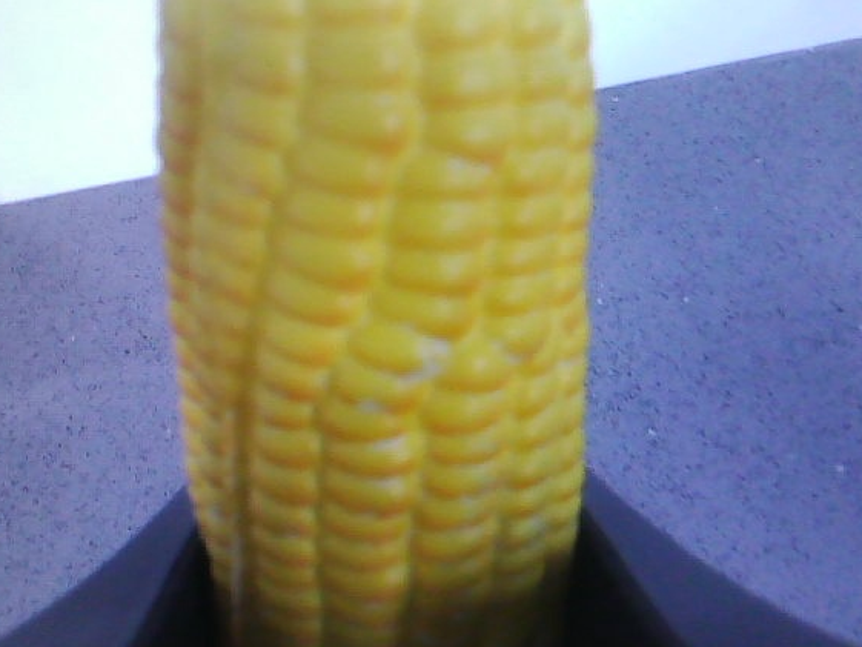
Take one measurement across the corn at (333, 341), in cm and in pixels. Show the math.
True size ≈ 4.7 cm
Edges: (177, 341), (586, 341)
Size in the image = 586 - 177 = 409 px
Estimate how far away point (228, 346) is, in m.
0.083
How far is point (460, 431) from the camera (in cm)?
8.2
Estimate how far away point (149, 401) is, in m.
0.475
